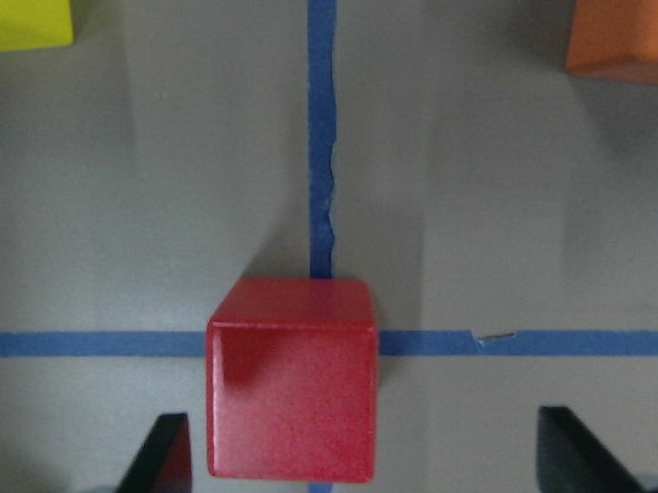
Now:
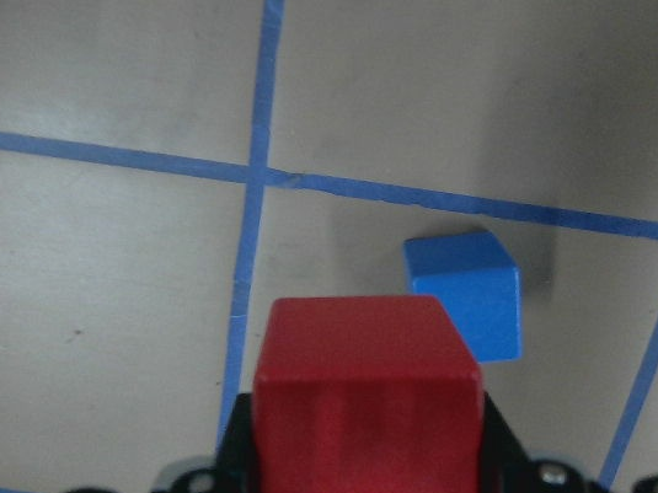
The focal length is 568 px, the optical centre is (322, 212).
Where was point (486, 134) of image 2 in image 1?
out of view
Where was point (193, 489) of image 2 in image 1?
on the gripper
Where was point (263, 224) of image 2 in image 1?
out of view
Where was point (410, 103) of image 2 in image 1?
out of view
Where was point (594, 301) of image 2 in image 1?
out of view
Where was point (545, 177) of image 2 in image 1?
out of view
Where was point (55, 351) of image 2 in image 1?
out of view
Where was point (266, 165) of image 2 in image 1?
out of view
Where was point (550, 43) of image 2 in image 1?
out of view
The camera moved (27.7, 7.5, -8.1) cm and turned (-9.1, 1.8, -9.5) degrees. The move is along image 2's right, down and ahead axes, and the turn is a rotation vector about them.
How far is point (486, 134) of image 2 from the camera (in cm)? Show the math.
Same point in image 1: out of view, so can't triangulate
Depth ≈ 28.9 cm
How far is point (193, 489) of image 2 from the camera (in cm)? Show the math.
Same point in image 1: it moves with the camera, so can't triangulate
Depth ≈ 10.7 cm
